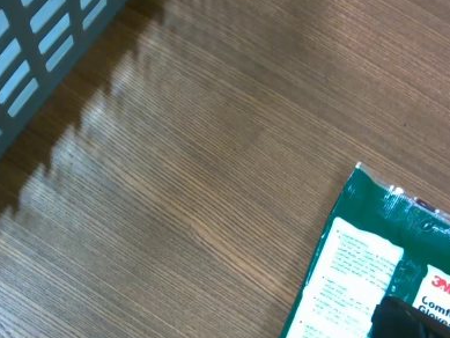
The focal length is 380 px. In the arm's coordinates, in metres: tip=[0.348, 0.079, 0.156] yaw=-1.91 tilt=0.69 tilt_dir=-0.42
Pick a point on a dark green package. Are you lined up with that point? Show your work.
Dark green package: pixel (397, 250)
Where the gripper would land if it went straight down: (163, 291)
Error right in the picture ~ 0.166 m
Error up in the picture ~ 0.030 m
Picture right, in the arm's axes = (cos(yaw), sin(yaw)) = (cos(-1.91), sin(-1.91)) = (-0.333, -0.943)
Picture up, in the arm's axes = (-sin(yaw), cos(yaw)) = (0.943, -0.333)
Move = error right * picture right + error up * picture up = 0.166 * (-0.333, -0.943) + 0.030 * (0.943, -0.333) = (-0.027, -0.167) m
Goal = tip + move = (0.348, 0.079) + (-0.027, -0.167) = (0.321, -0.088) m
Distance to move = sqrt((-0.027)**2 + (-0.167)**2) = 0.169 m
Lined up (within 0.02 m)? 0.169 >= 0.02, so no
